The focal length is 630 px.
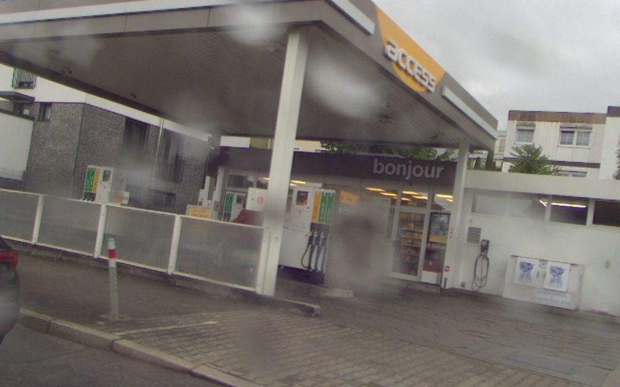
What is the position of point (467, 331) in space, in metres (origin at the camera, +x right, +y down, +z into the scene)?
(2.71, 2.30, 10.82)

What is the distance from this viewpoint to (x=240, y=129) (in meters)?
22.1

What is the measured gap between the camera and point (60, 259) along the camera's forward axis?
12219 mm

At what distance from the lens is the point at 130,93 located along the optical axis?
1880cm

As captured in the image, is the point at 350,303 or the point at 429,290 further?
the point at 429,290

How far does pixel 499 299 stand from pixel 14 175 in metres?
19.5

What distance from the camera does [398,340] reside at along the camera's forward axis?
8.40m

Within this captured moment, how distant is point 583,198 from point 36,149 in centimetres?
2065

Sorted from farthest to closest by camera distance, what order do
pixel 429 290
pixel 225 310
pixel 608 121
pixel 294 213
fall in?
pixel 608 121
pixel 429 290
pixel 294 213
pixel 225 310

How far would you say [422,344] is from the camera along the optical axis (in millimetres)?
8566

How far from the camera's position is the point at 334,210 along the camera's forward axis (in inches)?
519

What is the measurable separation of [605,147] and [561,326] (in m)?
26.8

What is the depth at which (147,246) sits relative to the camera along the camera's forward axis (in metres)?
11.2

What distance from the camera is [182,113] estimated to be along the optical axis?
2080 centimetres

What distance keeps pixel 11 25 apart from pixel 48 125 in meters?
12.7

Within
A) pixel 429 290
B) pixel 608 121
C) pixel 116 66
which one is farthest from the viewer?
pixel 608 121

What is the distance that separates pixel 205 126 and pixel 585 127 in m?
27.2

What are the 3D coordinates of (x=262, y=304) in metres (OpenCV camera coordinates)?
(-0.74, 1.66, 9.70)

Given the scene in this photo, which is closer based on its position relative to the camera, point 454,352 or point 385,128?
point 454,352

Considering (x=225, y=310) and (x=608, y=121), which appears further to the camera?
(x=608, y=121)

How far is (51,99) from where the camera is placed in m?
25.6

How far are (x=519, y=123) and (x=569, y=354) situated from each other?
34.1 m

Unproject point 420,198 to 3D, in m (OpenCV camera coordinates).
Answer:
(3.86, 0.16, 22.06)
